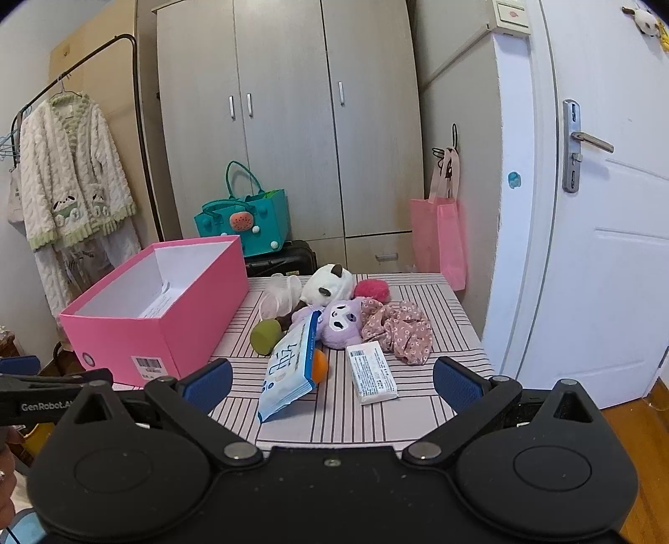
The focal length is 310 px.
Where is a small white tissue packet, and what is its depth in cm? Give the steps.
Location: (372, 378)
Edge pixels: (353, 377), (389, 367)
Size in the image = √((389 - 353)² + (377 - 367)²) = 37 px
Real size ≈ 4.2 cm
Distance from the camera = focal length · real size / size in the image = 310 · 4.2 / 37 = 35.2 cm
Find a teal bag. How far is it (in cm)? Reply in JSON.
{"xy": [259, 218], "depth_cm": 104.8}
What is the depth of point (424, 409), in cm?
30.5
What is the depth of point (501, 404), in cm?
7.1
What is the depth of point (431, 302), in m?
0.505
